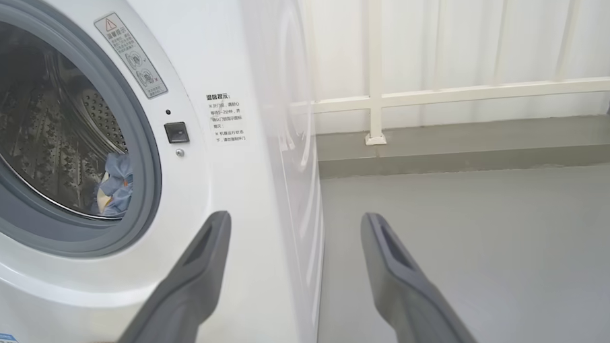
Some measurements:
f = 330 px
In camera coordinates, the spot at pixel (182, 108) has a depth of 30.3 cm.
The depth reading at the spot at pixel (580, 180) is 86.6 cm.
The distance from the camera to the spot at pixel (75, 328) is 46.7 cm.
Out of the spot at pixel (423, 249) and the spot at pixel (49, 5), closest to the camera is the spot at pixel (49, 5).
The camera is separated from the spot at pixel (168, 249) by 39.6 cm.
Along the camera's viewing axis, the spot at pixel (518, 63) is 93.7 cm out.
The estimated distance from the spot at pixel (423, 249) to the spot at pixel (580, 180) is 49.1 cm.
